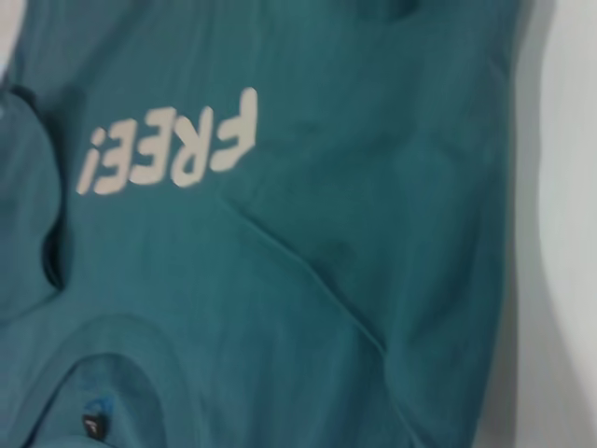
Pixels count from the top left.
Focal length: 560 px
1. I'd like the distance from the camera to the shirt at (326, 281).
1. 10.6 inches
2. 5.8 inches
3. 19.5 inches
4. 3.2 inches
1
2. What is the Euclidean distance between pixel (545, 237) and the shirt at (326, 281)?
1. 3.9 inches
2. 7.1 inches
1
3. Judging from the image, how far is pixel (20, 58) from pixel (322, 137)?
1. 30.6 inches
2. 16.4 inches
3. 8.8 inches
2
